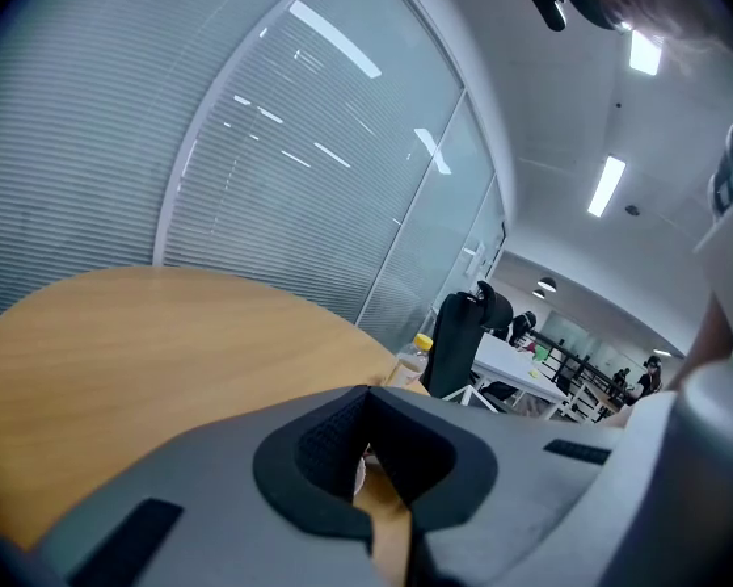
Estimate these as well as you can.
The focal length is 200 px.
From the viewpoint of this photo, the surface at (437,223) is 1.43m away.
From the viewpoint of this photo, the surface at (397,227) is 1.18m away.
From the viewpoint of this photo, the surface at (538,246) is 2.74m away.
From the viewpoint of this photo, the surface at (409,282) is 1.55m away.
From the viewpoint of this photo, the surface at (471,222) is 1.82m away.
From the viewpoint of this photo, the surface at (475,176) is 1.49m away.
In camera coordinates, the surface at (454,216) has a depth of 1.54m.
